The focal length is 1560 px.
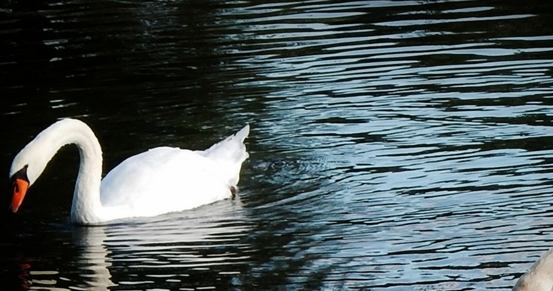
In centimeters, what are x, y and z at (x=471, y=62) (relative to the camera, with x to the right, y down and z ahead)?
(235, -100, 1878)

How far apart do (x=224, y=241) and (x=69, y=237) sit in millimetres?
1485

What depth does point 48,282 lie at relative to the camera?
464 inches

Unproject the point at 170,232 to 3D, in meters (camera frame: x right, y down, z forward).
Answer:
(-0.89, 0.74, 13.21)

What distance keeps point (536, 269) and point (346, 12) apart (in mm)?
13716

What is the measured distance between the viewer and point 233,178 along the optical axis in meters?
14.3

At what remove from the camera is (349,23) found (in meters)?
21.9

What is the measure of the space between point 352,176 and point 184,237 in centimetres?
185

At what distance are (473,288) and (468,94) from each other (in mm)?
6922

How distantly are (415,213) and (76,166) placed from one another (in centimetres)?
495

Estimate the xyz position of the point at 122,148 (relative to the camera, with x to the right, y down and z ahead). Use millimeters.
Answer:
(-1575, 39, 16193)

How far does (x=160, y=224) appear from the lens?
1356 centimetres

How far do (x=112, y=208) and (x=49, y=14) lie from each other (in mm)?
11433

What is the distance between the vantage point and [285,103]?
17.4m

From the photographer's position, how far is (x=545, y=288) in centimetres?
934

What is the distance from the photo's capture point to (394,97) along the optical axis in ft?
56.4

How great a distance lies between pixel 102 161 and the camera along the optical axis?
15309 millimetres

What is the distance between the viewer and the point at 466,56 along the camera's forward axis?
19.2m
